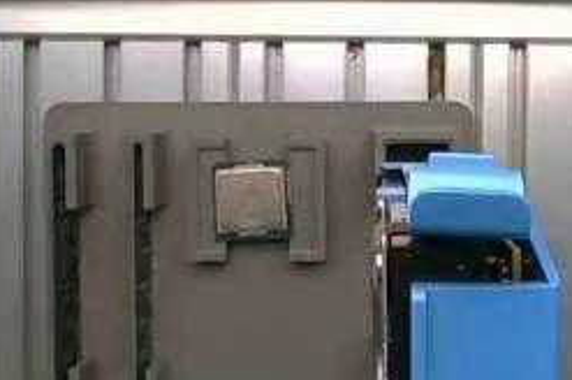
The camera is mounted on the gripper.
Please work out how wide the small chip is. (Unit: m) Answer in JSON.

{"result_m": 0.034}

